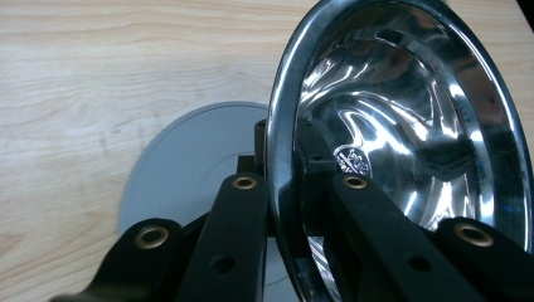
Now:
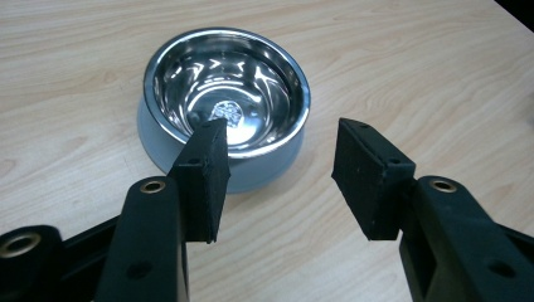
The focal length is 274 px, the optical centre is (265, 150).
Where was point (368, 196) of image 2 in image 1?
on the gripper
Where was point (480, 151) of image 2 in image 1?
out of view
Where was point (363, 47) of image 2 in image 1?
hidden
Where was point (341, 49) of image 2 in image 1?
hidden
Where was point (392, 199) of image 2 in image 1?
on the gripper
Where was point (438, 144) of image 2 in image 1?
hidden
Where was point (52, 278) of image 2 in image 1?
on the gripper
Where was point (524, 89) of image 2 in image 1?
out of view
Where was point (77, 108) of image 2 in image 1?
[15, 172]
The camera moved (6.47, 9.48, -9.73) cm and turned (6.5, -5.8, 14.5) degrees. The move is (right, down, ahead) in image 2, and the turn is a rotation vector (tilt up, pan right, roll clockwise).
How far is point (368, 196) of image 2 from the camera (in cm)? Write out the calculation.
Same point in image 1: it moves with the camera, so can't triangulate
Depth ≈ 8.7 cm
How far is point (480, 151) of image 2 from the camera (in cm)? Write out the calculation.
Same point in image 1: out of view, so can't triangulate
Depth ≈ 32.3 cm
